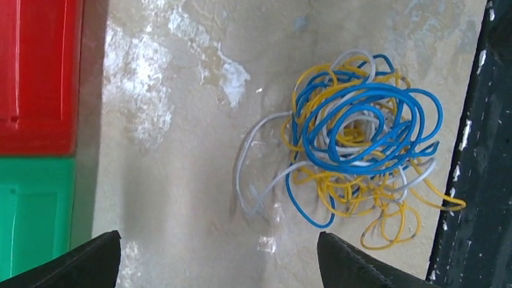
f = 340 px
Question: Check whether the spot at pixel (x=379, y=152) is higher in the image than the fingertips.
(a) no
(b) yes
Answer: (b) yes

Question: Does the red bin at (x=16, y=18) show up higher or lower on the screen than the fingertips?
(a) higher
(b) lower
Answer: (a) higher

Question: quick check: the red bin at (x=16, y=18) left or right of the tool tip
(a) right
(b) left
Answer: (b) left

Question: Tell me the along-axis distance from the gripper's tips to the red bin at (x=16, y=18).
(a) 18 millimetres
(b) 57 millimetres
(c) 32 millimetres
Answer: (b) 57 millimetres

